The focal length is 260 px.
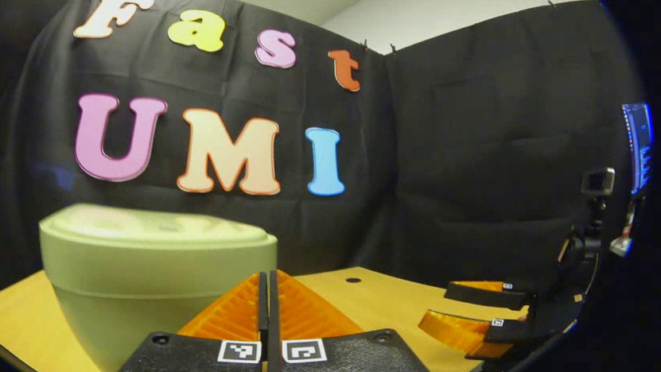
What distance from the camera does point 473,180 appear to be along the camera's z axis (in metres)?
0.93

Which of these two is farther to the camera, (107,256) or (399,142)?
(399,142)

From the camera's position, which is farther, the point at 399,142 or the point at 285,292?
the point at 399,142

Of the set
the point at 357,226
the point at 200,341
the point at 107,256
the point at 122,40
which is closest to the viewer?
the point at 200,341

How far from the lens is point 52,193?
398 millimetres

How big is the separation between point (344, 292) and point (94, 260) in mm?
731

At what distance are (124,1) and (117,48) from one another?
294 millimetres

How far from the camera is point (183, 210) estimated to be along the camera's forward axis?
65.3 centimetres

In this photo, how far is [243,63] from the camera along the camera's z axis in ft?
2.58

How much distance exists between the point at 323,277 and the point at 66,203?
903mm

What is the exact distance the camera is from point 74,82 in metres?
0.41

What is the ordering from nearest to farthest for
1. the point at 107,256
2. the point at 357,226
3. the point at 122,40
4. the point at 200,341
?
the point at 200,341 < the point at 107,256 < the point at 122,40 < the point at 357,226

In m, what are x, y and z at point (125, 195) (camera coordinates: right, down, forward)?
(-0.566, 0.050, 0.545)

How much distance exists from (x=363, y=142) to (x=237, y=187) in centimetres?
59.2

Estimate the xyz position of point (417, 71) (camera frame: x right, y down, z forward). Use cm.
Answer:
(46.5, -61.0, 109.1)

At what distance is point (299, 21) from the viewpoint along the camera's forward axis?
95.5cm

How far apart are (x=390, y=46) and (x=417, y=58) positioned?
324 millimetres

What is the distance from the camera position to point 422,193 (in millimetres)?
1070

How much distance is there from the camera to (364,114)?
1092 mm

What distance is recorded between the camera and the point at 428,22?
111.4 centimetres

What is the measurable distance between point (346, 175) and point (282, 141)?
12.14 inches

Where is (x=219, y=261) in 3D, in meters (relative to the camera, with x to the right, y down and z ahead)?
(-0.072, 0.060, 0.155)
